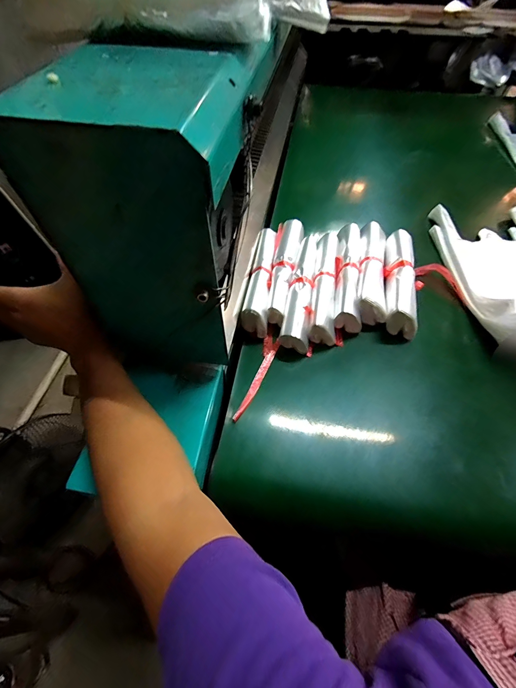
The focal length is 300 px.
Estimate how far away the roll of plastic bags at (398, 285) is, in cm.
54.0
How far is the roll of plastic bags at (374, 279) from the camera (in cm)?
55.7
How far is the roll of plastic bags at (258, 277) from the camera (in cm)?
52.8
